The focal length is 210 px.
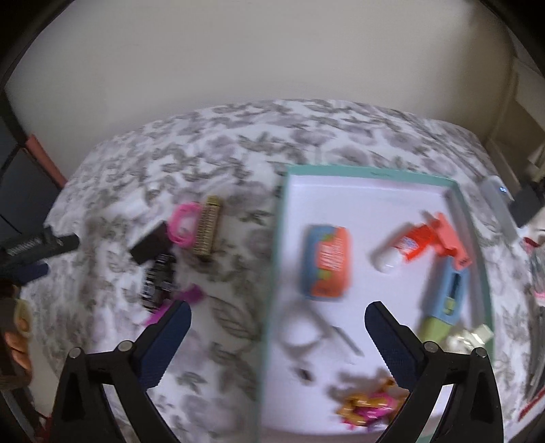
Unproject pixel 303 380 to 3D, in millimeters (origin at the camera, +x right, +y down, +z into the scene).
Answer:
(24, 123, 153)

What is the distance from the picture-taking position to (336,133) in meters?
0.302

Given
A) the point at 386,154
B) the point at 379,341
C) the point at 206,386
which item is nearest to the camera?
the point at 379,341

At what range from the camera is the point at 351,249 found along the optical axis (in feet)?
0.672

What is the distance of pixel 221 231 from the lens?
242mm

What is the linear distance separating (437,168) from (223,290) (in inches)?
13.84

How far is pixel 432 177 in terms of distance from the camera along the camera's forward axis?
20.4cm

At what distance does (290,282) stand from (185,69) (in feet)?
1.757

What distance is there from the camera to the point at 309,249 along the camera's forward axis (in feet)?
0.642

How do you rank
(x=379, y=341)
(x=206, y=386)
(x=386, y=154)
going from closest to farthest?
(x=379, y=341)
(x=206, y=386)
(x=386, y=154)

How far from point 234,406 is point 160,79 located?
2.228 feet

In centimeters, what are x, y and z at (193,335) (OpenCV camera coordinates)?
(-8.4, 9.8, 18.7)

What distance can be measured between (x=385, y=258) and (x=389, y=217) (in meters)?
0.062

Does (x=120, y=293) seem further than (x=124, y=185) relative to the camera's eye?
No

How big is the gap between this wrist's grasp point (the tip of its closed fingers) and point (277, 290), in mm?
67

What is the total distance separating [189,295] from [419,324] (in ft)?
0.757

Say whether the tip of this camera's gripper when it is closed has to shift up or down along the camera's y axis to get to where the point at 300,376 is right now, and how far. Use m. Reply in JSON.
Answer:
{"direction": "down", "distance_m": 0.083}

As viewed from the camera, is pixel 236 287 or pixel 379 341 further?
pixel 236 287

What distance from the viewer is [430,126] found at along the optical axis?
299 millimetres

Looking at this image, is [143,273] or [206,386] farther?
[143,273]

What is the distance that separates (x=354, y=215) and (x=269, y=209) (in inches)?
3.85

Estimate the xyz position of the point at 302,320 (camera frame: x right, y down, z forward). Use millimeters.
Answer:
(24, 73, 180)

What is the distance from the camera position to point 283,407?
0.142m

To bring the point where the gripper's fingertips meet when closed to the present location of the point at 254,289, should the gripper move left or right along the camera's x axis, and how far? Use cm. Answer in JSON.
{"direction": "left", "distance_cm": 2.2}

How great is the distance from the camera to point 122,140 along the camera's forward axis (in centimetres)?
47.1

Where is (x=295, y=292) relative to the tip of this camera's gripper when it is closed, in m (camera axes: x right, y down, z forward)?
(0.017, 0.013, 0.064)

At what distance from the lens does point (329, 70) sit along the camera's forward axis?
31.7 cm
